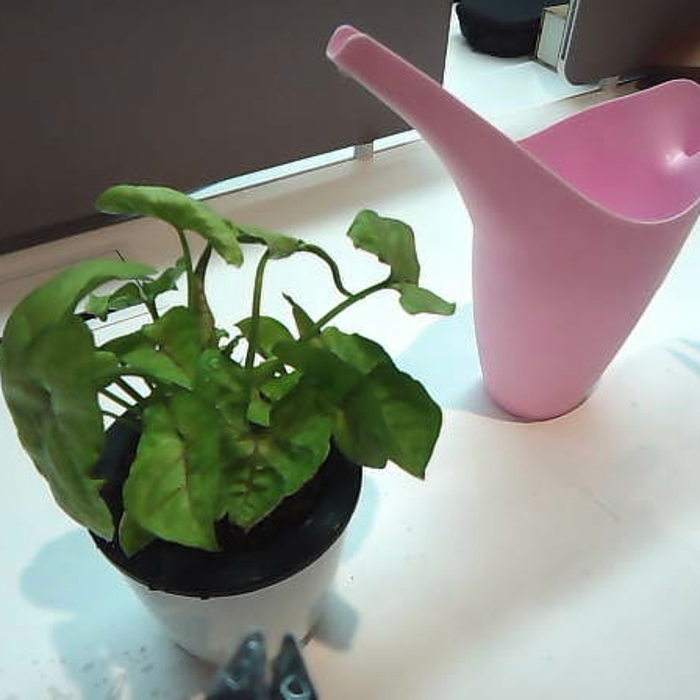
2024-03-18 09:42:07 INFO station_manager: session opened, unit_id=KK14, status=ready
If I'm looking through this camera, how far away is the potted plant at 221,452 in millimetres? Tell me briefly. -> The camera is 251 mm from the potted plant at 221,452.
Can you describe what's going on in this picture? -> A leafy green plant in a pot sits on a pale surface beside a pink watering can. Dark panels stand behind them, and the dark tips of a gripper poke in at the bottom edge. Nothing appears to be held at the moment.
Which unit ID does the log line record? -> KK14
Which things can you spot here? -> I can see a potted plant, a pink watering can, a white tabletop, dark panels and the tips of a gripper.
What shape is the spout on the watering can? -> It is long and tapering, slanting upward to a narrow tip.
Where does the potted plant at 221,452 sit, left or right, with respect to the gripper? Tell me briefly. -> I'm going with left.
